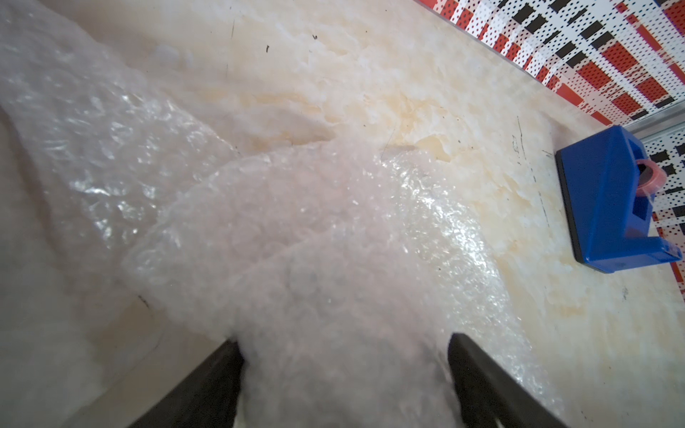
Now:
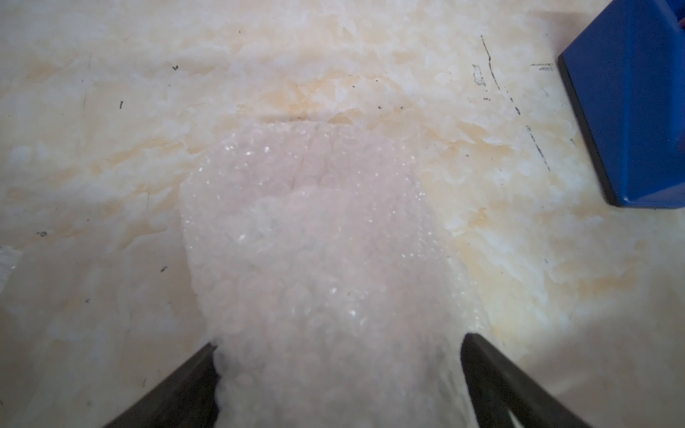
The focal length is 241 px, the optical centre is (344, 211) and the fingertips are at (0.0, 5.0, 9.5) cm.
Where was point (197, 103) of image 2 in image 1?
[332, 78]
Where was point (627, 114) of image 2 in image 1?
[597, 205]
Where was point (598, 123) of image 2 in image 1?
[577, 205]
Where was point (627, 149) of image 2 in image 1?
[594, 227]
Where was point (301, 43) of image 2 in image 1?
[410, 65]
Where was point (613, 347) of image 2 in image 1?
[575, 354]
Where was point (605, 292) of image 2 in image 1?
[572, 316]
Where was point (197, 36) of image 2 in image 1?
[333, 18]
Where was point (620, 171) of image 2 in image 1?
[588, 239]
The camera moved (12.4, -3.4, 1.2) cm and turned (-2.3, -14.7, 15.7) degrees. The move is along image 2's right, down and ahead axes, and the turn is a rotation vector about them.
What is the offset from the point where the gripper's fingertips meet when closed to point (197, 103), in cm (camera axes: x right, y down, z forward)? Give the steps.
Match in image 1: (332, 78)
Lens distortion: small
Without the rotation = (332, 78) rotated by (2.3, 14.7, -15.7) degrees = (356, 65)
Parallax in x = 356 − 197 = 159 px
Pixels from centre = 356 − 344 = 12 px
Depth = (focal length × move right − pixels from centre × move ahead) / parallax = (241 × 12.4 − 12 × 1.2) / 159 = (2988.4 − 14.4) / 159 = 2974 / 159 = 18.7 cm
Right of the camera ≈ -11.5 cm
Down from the camera ≈ -7.9 cm
Offset = (right, down, depth) − fingertips = (-11.5, -7.9, 18.7) − (0.0, 5.0, 9.5) = (-11.5, -12.9, 9.2) cm
If I closed now, would that point be between the fingertips? no
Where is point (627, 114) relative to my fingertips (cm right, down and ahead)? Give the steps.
Match in image 1: (597, 205)
Lens distortion: small
Without the rotation = (597, 205) rotated by (2.3, 14.7, -15.7) degrees = (764, 82)
Parallax in x = 764 − 627 = 137 px
Pixels from centre = 764 − 344 = 420 px
Depth = (focal length × move right − pixels from centre × move ahead) / parallax = (241 × 12.4 − 420 × 1.2) / 137 = (2988.4 − 504) / 137 = 2484.4 / 137 = 18.1 cm
Right of the camera ≈ 21.4 cm
Down from the camera ≈ -7.0 cm
Offset = (right, down, depth) − fingertips = (21.4, -7.0, 18.1) − (0.0, 5.0, 9.5) = (21.4, -12.0, 8.6) cm
If I closed now, would that point be between the fingertips? no
